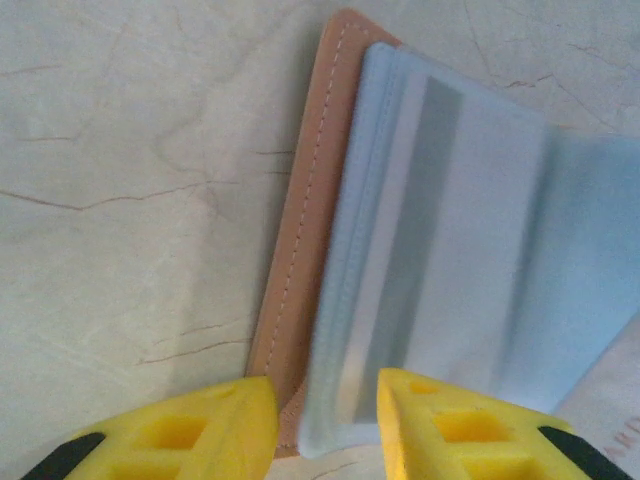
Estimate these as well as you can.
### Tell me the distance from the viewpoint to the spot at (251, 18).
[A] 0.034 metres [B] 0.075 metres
[B]

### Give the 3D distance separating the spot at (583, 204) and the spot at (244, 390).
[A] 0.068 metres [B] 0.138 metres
[B]

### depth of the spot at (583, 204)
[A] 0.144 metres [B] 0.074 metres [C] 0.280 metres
[A]

